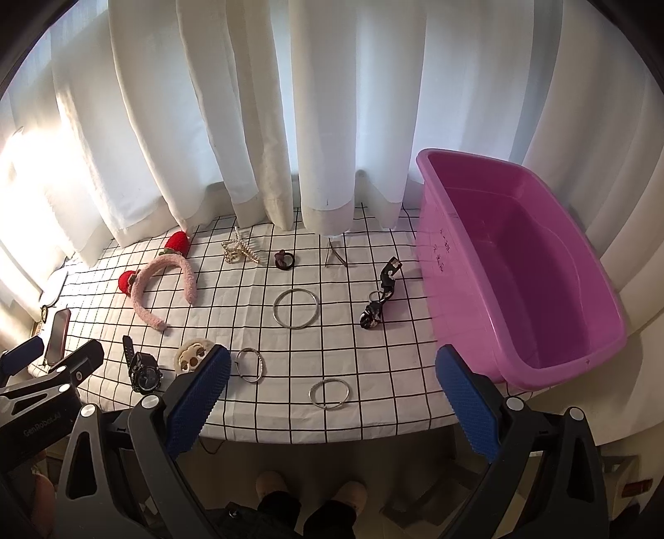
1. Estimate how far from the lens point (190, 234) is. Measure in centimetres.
48.7 centimetres
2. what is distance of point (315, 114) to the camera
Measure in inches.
11.6 inches
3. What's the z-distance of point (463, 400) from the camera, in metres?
0.080 metres
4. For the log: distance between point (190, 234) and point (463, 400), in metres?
0.565 metres
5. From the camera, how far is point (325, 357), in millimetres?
353 millimetres
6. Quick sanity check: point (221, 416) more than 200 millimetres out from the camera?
Yes
